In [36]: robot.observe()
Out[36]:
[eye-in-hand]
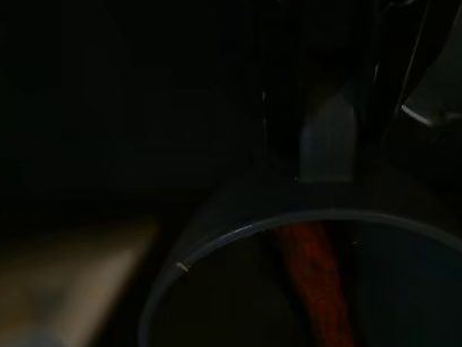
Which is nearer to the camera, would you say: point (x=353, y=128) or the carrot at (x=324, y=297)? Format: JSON {"value": "point (x=353, y=128)"}
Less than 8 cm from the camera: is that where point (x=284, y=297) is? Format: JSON {"value": false}
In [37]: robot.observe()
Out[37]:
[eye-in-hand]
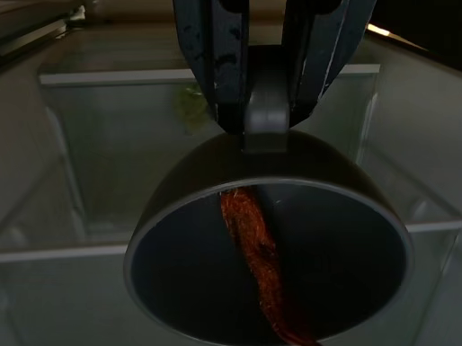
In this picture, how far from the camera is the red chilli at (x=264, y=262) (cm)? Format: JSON {"value_cm": 13.7}
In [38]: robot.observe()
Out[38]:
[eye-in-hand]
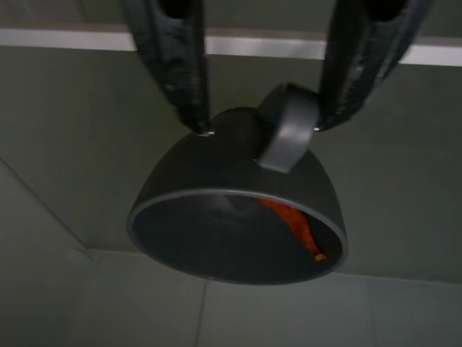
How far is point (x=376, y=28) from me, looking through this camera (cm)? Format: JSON {"value_cm": 6.7}
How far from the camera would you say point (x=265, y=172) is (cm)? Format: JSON {"value_cm": 11.2}
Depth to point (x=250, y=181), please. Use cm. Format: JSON {"value_cm": 10.7}
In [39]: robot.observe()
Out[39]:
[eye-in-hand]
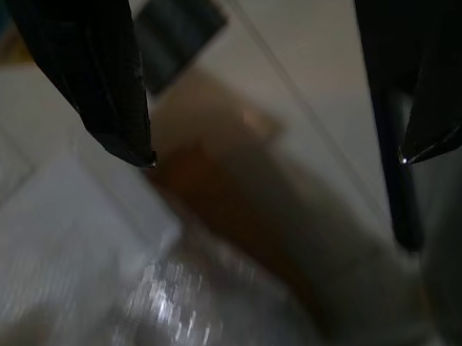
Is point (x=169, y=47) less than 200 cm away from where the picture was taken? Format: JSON {"value": true}
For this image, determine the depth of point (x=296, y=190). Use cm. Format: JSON {"value_cm": 89.2}
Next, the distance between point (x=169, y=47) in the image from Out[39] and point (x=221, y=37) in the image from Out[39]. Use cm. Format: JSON {"value_cm": 10.6}
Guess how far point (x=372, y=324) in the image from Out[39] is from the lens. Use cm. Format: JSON {"value_cm": 90.5}
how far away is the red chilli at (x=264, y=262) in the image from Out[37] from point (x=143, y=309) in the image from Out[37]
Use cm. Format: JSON {"value_cm": 4.7}
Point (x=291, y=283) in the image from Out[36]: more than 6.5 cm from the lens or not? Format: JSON {"value": true}
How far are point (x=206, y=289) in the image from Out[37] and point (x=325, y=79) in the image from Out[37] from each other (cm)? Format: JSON {"value_cm": 11.2}
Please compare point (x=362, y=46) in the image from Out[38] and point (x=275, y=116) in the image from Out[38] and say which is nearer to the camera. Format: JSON {"value": "point (x=362, y=46) in the image from Out[38]"}
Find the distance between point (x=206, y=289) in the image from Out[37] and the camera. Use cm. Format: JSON {"value_cm": 15.7}
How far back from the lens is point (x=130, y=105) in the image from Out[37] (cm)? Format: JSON {"value_cm": 50.2}
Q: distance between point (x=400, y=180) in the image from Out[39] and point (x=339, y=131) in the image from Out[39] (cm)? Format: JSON {"value_cm": 15.4}
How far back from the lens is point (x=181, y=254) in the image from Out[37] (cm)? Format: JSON {"value_cm": 15.3}
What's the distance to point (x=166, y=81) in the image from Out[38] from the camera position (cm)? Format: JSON {"value_cm": 8.0}
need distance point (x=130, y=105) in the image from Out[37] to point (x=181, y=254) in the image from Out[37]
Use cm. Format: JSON {"value_cm": 39.1}
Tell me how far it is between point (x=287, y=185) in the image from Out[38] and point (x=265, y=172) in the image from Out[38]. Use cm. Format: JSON {"value_cm": 1.0}
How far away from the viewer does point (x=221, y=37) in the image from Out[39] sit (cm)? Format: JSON {"value_cm": 83.4}
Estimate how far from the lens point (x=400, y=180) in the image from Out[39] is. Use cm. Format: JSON {"value_cm": 81.3}
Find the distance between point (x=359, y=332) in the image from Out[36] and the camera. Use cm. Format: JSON {"value_cm": 14.3}
